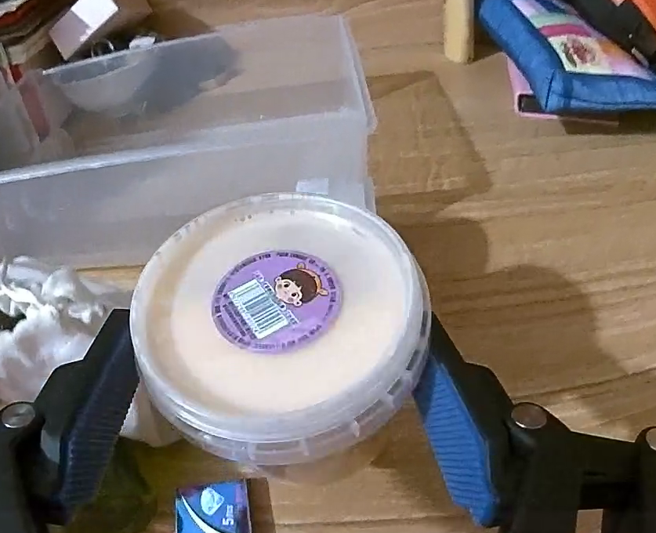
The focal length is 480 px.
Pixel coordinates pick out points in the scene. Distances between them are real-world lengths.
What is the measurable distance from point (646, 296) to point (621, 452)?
0.533 feet

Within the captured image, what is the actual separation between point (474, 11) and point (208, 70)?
0.23 m

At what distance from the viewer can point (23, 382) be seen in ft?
0.42

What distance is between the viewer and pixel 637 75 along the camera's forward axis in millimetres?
251

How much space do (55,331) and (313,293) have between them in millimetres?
86

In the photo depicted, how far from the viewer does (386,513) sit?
6.08 inches

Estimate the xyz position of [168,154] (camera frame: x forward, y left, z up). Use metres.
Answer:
(0.195, 0.068, 0.047)

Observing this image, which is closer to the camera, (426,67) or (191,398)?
(191,398)

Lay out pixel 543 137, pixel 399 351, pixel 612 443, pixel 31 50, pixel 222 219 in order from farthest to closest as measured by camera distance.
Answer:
1. pixel 31 50
2. pixel 543 137
3. pixel 222 219
4. pixel 399 351
5. pixel 612 443

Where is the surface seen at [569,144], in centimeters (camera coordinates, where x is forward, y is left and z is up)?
(28.9, -16.4, 7.5)

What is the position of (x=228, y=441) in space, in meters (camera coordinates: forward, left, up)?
(0.090, 0.019, -0.035)

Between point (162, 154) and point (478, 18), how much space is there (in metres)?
0.31

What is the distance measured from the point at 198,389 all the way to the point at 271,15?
1.314 ft

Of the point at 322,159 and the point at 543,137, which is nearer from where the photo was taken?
the point at 322,159

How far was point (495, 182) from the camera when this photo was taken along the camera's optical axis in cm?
27.2

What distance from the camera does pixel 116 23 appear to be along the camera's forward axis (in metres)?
0.34

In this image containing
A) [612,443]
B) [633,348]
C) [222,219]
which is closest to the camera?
[612,443]

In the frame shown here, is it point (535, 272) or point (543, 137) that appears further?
point (543, 137)

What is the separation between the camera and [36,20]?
0.31 meters

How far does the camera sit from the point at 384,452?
0.17 m

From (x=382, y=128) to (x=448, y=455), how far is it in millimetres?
271

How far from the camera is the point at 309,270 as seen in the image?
0.365 feet

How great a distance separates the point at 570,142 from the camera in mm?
291
